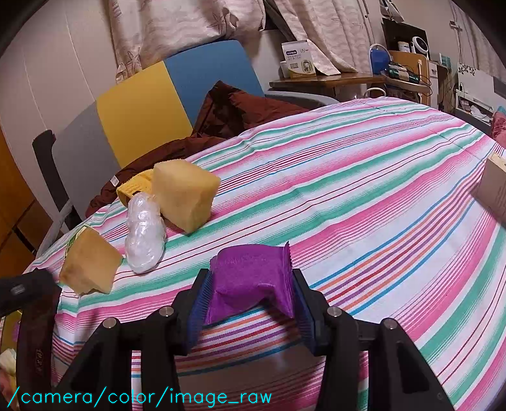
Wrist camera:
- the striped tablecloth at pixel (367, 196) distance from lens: 0.168 meters
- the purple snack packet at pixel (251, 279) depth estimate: 0.098 meters
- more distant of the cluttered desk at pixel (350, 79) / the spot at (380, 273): the cluttered desk at pixel (350, 79)
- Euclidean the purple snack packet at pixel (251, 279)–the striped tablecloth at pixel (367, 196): 0.140 meters
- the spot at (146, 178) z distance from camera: 0.213 meters
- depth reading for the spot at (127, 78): 0.656 meters
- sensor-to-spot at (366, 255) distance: 0.122 meters
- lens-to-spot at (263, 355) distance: 0.089 meters
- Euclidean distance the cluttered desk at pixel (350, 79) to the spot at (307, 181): 0.878 meters
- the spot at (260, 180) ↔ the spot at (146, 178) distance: 0.138 meters
